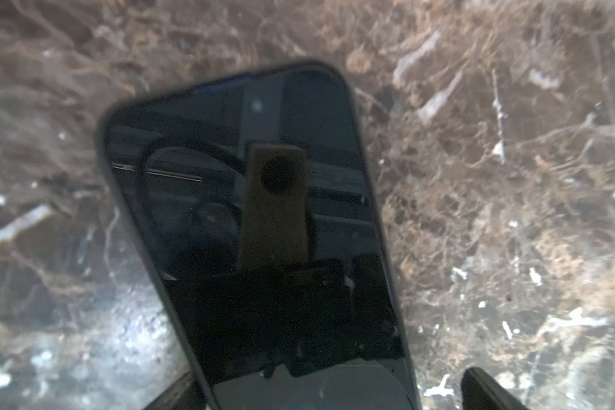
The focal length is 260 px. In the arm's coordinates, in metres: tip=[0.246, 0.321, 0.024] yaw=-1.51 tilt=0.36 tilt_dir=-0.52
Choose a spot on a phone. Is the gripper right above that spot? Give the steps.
Phone: at (234, 165)
Spot straight below the gripper: (328, 368)
Gap right in the picture ≈ -0.031 m
Gap up in the picture ≈ 0.072 m
Picture right, in the arm's axes = (cos(yaw), sin(yaw)) = (cos(-1.51), sin(-1.51)) = (0.061, -0.998)
Picture up, in the arm's axes = (-sin(yaw), cos(yaw)) = (0.998, 0.061)
Move = gap right × picture right + gap up × picture up = -0.031 × (0.061, -0.998) + 0.072 × (0.998, 0.061) = (0.070, 0.035) m
New position = tip + move = (0.246, 0.321) + (0.070, 0.035) = (0.316, 0.356) m
Length of the move = √(0.070² + 0.035²) = 0.078 m
Lined up (within 0.02 m)? 0.078 ≥ 0.02, so no
